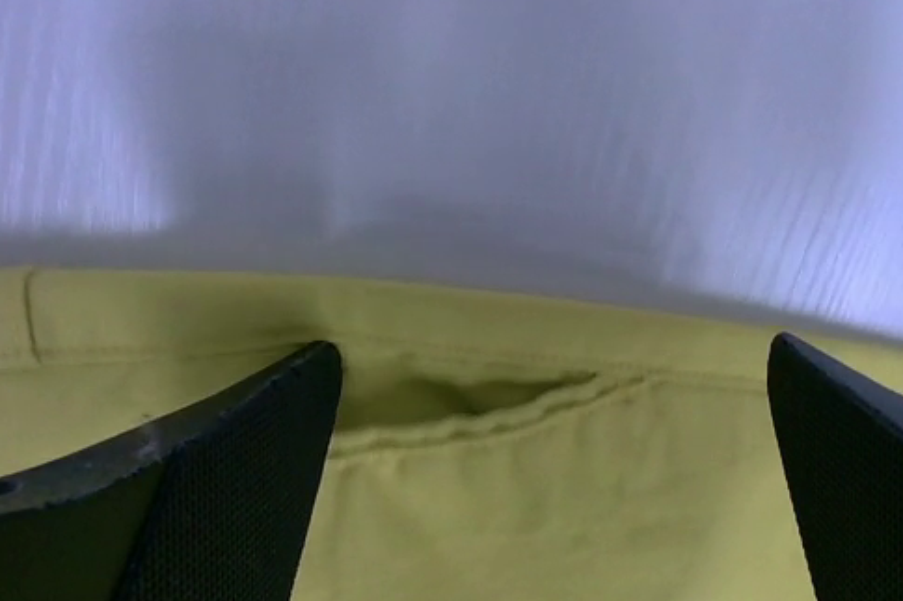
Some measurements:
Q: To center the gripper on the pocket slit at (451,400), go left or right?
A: Left
